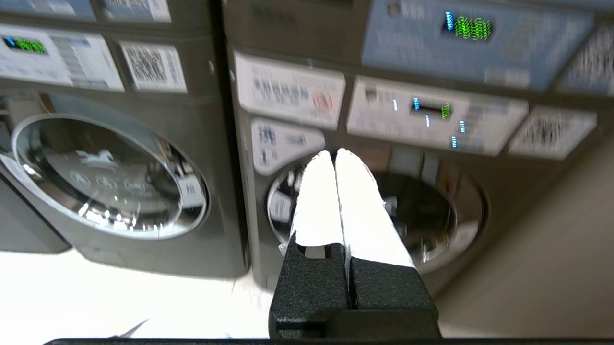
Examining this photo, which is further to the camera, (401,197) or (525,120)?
(401,197)

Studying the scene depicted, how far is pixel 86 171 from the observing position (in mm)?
812

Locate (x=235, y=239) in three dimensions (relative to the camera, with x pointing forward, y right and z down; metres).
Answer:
(1.026, -0.240, 0.219)

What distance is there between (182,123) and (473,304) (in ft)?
3.579

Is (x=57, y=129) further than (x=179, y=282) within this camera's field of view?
No

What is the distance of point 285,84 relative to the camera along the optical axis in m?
0.531

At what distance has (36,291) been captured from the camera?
1.194 metres

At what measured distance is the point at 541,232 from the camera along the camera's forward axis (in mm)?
747

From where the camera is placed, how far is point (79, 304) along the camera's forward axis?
117.7cm

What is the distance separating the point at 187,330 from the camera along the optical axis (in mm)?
1136

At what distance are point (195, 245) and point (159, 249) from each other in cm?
14.5

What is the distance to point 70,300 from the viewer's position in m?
1.183

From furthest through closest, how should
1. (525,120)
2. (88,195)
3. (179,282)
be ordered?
(179,282) → (88,195) → (525,120)

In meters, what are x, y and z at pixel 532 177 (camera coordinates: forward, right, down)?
(0.622, 0.448, 0.010)

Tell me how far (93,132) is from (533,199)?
99.3cm

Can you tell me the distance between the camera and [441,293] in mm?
1072

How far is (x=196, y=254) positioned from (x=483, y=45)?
3.330 feet

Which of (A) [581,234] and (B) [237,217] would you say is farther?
(B) [237,217]

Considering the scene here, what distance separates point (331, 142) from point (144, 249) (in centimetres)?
84.5

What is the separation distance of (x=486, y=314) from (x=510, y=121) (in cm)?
90.2

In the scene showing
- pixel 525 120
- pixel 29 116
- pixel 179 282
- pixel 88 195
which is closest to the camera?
pixel 525 120

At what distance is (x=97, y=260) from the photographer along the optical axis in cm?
122.4

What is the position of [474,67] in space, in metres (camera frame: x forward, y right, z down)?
(0.455, 0.242, -0.153)
